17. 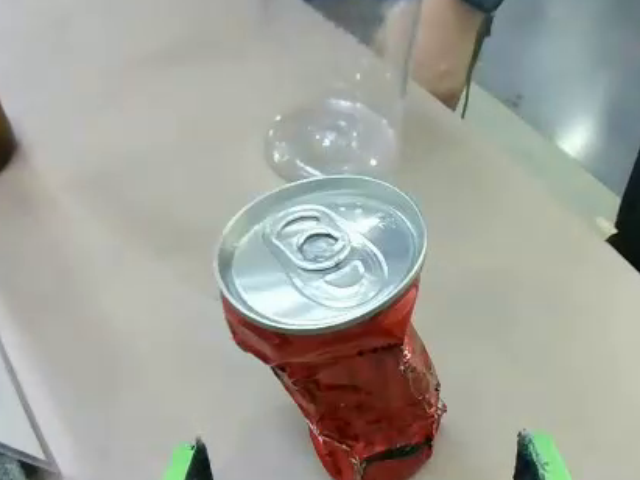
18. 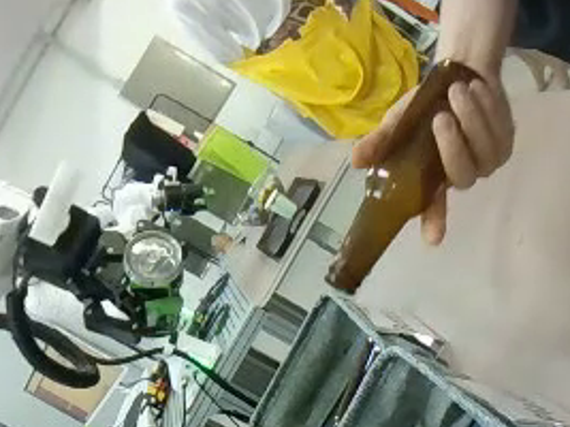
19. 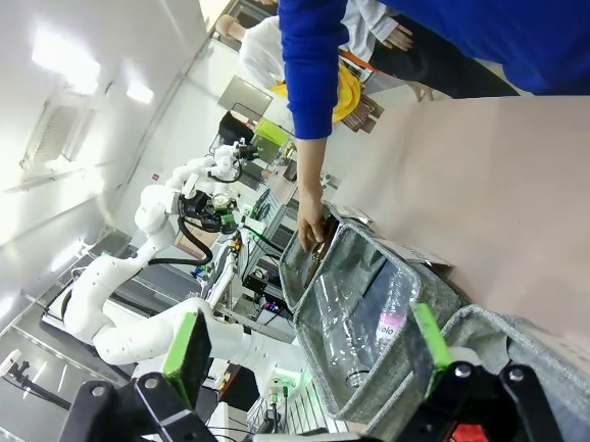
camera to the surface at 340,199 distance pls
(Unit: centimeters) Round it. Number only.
107
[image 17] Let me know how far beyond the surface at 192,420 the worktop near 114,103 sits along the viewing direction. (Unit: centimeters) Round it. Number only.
13
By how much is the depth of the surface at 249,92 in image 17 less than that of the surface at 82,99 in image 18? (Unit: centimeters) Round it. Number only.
525
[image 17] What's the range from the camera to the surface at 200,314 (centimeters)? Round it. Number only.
26
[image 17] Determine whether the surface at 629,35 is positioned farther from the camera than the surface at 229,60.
Yep.
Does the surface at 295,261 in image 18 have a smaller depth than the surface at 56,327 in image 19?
Yep.
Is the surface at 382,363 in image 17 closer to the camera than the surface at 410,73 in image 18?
Yep.
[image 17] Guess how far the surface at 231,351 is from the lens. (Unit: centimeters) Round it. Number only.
25
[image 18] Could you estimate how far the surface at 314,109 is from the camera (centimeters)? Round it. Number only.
261
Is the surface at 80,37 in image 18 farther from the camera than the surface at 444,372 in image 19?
Yep.
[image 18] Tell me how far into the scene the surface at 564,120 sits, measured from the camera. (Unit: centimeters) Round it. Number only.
82
